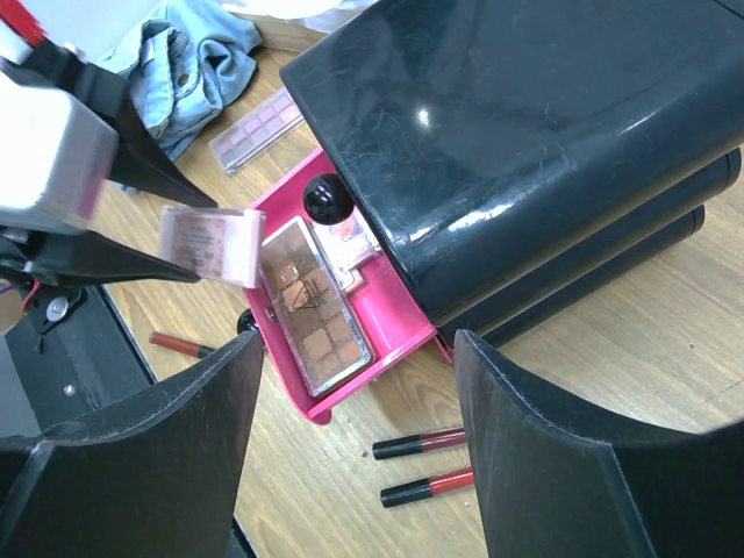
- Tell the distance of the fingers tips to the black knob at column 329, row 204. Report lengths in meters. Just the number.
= 0.128
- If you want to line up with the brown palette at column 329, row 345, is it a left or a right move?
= left
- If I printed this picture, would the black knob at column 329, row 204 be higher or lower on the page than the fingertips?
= higher
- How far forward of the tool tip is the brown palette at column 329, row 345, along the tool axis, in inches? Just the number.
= 3.3
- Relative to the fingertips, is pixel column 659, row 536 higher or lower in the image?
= lower
